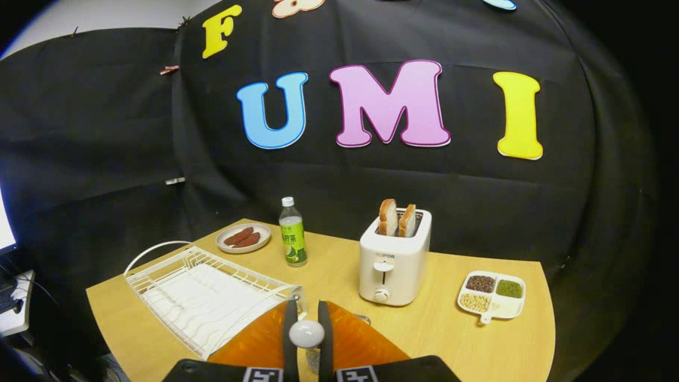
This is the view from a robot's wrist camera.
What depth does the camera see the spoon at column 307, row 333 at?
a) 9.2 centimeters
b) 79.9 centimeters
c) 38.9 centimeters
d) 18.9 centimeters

a) 9.2 centimeters

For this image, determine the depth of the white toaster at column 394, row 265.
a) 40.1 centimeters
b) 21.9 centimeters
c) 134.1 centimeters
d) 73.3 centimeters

a) 40.1 centimeters

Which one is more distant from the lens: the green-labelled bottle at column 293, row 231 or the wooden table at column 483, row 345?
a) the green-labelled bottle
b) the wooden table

a) the green-labelled bottle

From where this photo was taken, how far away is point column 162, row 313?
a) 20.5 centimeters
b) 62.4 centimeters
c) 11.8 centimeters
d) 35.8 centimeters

d) 35.8 centimeters

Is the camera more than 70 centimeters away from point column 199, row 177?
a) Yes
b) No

a) Yes

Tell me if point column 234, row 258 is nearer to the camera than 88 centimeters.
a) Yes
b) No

a) Yes

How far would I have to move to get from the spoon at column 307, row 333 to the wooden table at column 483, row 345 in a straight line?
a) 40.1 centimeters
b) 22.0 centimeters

a) 40.1 centimeters

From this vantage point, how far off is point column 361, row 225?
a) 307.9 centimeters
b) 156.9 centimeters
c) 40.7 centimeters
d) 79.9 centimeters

d) 79.9 centimeters

